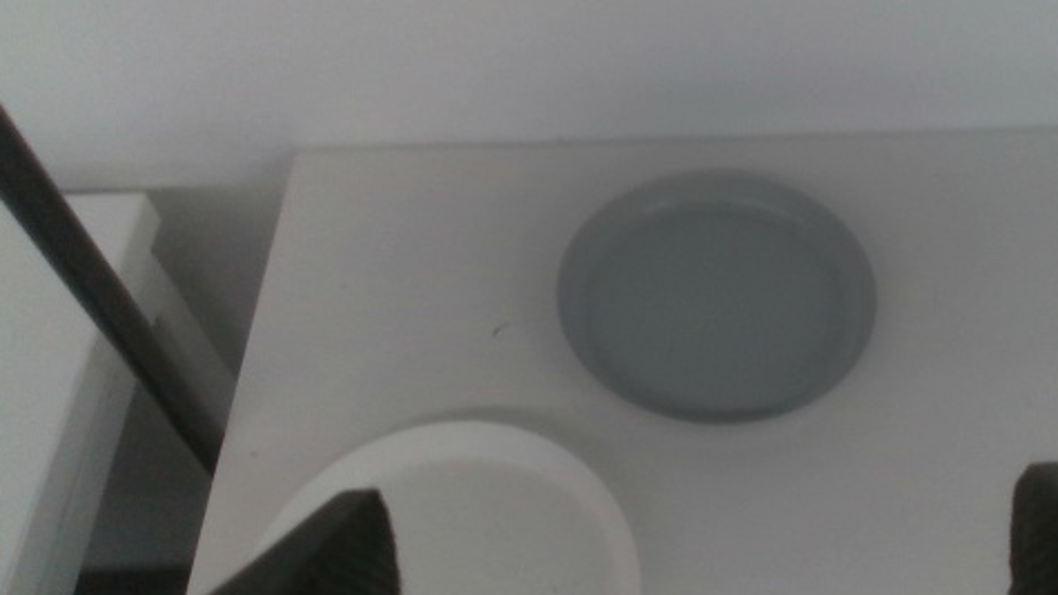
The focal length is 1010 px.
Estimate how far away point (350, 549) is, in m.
0.102
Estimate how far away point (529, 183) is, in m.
0.661
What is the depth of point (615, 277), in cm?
61.4
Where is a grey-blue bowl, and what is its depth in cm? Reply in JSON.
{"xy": [718, 295], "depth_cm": 60.5}
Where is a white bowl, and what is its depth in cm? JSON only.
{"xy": [471, 556], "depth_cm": 50.4}
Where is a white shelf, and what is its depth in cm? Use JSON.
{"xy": [34, 402], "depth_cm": 55.1}
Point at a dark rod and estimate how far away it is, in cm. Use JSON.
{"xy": [81, 244], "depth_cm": 43.1}
